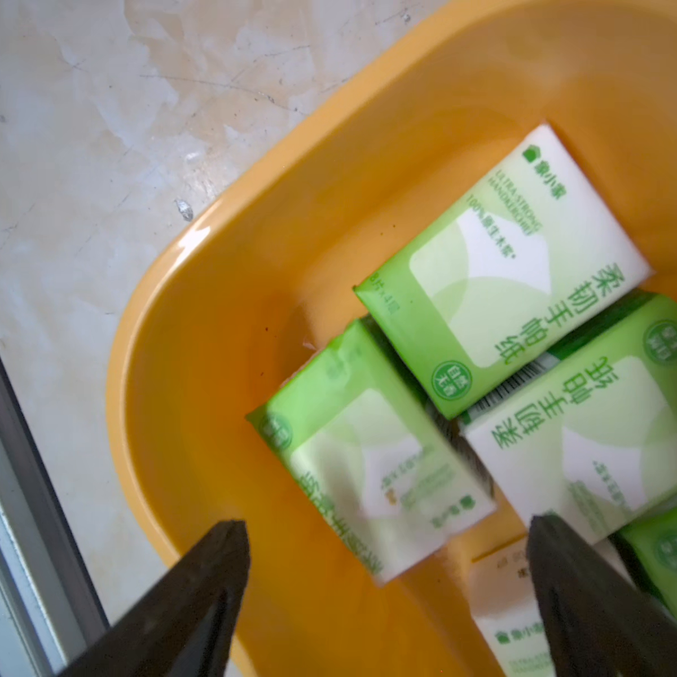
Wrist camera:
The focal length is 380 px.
### Which half, bottom or top, does the green pack at (618, 417) occupy after the frame is given a three-quarter turn clockwise? Answer in JSON.
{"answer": "top"}

### Is the green-and-white pack at (528, 257)'s pixel x-coordinate greater than half the image width? Answer in JSON.
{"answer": "yes"}

### With a left-right mirroring error, which side of the gripper would the green pack at (618, 417) show up on in the camera image, right or left? Answer in JSON.
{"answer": "left"}

### Is the statement 'the green-and-white pack at (528, 257) is to the left of the gripper, as the camera sees it' true or false? Answer in JSON.
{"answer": "false"}

